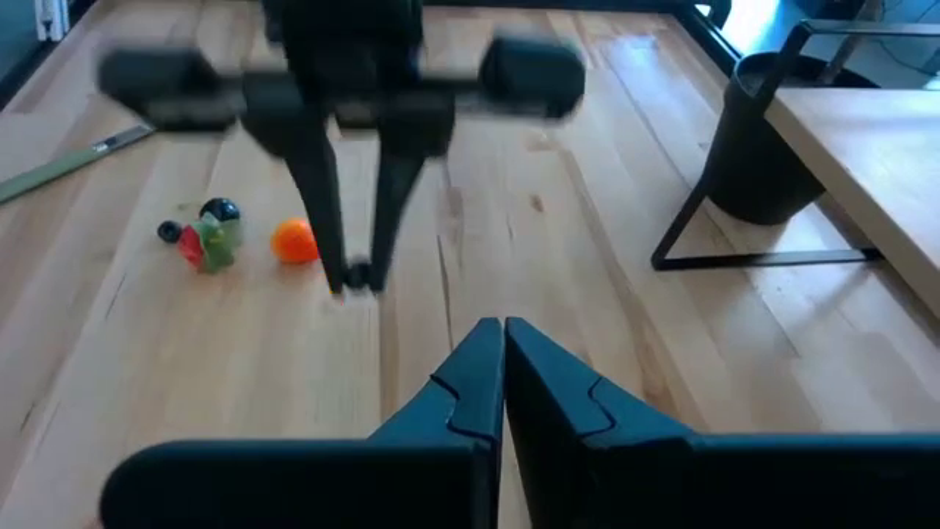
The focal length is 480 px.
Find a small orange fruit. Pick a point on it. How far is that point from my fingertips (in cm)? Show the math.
Where the fingertips would meet: at (514, 342), depth: about 10.9 cm
Small orange fruit: at (295, 249), depth: about 31.8 cm
Forward = object depth - fingertip depth = 31.8 - 10.9 = 20.9 cm
Right of the fingertips: about -12.5 cm
Down from the fingertips: about -2.6 cm
Straight-line distance = sqrt(forward^2 + right^2 + down^2) = sqrt(20.9^2 + (-12.5)^2 + (-2.6)^2) = 24.5 cm
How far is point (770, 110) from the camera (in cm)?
24.5
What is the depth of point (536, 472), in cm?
7.8
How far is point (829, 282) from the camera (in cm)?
36.0
